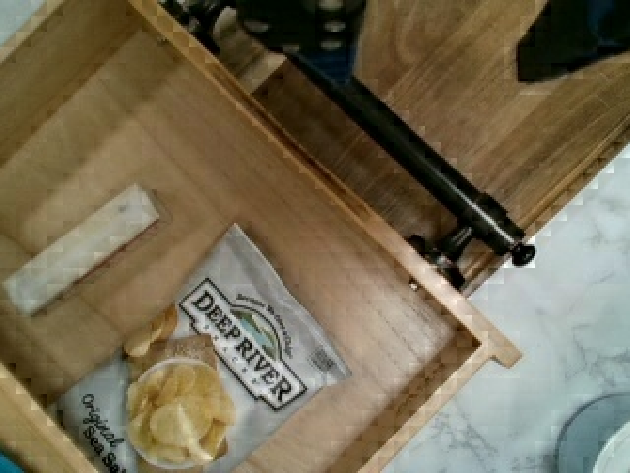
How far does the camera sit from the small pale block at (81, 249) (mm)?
Around 421 mm.
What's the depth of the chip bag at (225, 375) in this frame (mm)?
Around 405 mm.
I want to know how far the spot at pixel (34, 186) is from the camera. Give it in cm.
Around 46.7 cm.
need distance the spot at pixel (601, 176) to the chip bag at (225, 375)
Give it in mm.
Around 308 mm.
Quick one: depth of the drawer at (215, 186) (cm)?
Around 45.3 cm.
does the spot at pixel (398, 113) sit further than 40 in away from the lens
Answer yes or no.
No.
